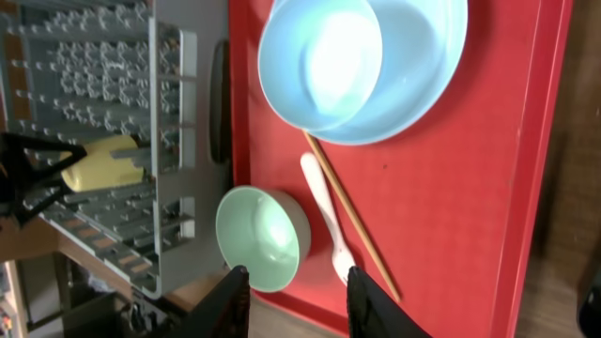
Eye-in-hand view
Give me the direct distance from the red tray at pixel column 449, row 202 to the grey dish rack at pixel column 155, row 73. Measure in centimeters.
29.8
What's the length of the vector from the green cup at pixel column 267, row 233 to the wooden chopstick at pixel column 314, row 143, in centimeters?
13.6
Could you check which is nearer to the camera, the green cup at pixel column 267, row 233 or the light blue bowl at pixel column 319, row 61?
light blue bowl
